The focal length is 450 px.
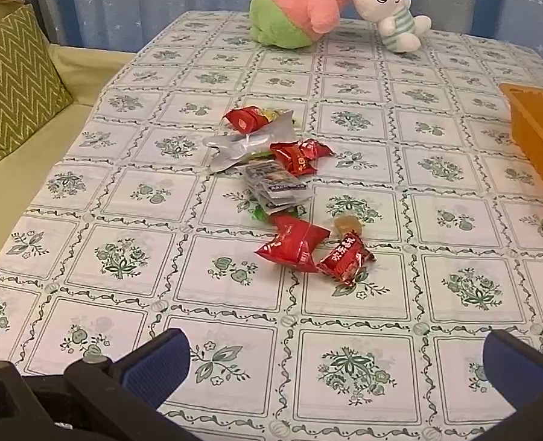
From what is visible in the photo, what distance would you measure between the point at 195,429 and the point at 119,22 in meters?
1.31

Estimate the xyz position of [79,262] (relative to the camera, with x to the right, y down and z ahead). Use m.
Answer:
(-0.168, 0.036, 0.366)

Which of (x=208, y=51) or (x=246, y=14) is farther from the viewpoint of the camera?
(x=246, y=14)

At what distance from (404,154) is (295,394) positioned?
312mm

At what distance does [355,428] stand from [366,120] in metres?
0.39

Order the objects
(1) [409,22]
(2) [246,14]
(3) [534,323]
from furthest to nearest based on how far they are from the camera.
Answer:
1. (2) [246,14]
2. (1) [409,22]
3. (3) [534,323]

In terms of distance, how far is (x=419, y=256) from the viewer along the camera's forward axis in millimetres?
372

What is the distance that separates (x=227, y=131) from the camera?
51.9cm

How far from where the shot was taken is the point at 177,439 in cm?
6.8

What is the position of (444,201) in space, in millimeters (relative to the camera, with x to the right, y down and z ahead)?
(171, -19, 427)

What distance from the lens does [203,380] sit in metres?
0.29

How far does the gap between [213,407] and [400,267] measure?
19.0cm

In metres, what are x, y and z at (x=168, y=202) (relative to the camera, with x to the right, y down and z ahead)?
(-0.099, -0.017, 0.424)

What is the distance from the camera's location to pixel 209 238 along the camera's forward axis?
0.39 meters

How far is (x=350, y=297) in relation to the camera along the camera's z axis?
1.120ft

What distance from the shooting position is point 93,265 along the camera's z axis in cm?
36.5

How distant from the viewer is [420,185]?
0.45 meters

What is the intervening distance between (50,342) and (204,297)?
12.8 centimetres

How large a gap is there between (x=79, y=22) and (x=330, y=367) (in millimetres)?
1425

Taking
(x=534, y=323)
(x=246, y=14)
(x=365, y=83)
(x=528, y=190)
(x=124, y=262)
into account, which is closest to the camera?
(x=534, y=323)

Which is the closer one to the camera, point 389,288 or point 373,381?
point 373,381

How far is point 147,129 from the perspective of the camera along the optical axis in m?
0.52

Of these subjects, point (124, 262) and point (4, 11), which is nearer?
point (124, 262)
